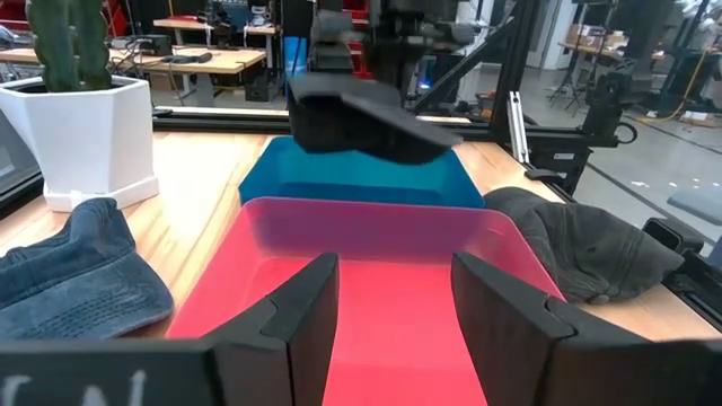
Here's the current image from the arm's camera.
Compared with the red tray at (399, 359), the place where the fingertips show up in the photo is higher.
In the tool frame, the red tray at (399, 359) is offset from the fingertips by 17 millimetres to the right, 150 millimetres down and 126 millimetres forward.
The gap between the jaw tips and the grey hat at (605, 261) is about 356 millimetres.
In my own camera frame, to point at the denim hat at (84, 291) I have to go down.
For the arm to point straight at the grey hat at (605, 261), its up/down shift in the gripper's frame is 125 millimetres down.
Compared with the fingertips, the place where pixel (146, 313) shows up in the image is lower.
